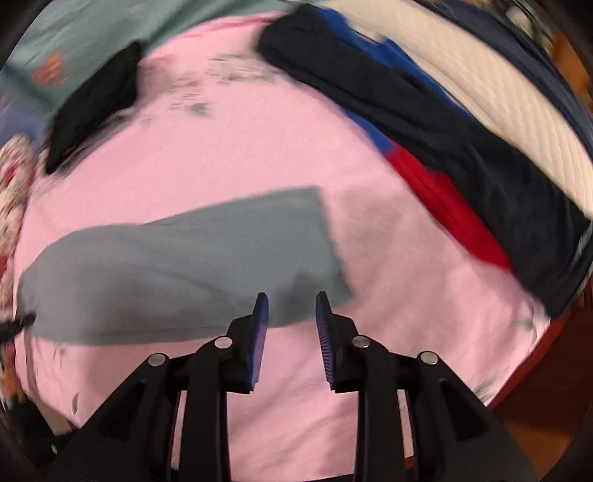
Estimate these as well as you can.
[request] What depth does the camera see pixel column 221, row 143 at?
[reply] It's roughly 0.268 metres from the lens.
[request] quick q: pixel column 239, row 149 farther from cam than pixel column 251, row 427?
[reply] yes
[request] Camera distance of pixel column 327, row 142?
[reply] 0.251 metres.
